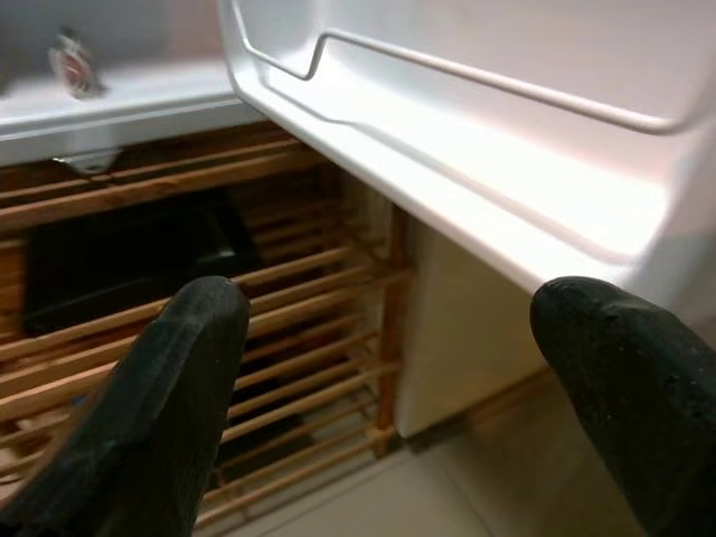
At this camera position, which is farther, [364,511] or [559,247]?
[364,511]

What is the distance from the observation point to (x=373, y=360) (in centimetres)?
74.5

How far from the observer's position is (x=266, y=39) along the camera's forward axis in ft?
1.008

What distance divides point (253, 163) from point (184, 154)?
73 mm

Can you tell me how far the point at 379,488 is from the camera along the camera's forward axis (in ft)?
2.740

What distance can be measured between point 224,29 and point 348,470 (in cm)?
78.5

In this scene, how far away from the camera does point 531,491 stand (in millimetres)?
838

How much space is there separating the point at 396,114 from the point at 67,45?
30.9 centimetres

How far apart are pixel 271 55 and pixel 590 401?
0.998 feet

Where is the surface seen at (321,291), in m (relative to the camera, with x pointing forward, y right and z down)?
(0.576, -0.042, 0.034)

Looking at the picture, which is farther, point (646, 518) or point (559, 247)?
point (559, 247)

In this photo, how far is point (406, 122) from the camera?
0.255m

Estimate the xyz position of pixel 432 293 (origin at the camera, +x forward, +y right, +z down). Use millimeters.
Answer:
(594, 103, 38)

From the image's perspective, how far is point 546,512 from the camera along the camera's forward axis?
81.7 cm

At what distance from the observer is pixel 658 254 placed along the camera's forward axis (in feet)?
0.457

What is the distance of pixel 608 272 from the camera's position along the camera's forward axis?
0.156 metres

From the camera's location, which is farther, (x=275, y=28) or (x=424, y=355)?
(x=424, y=355)
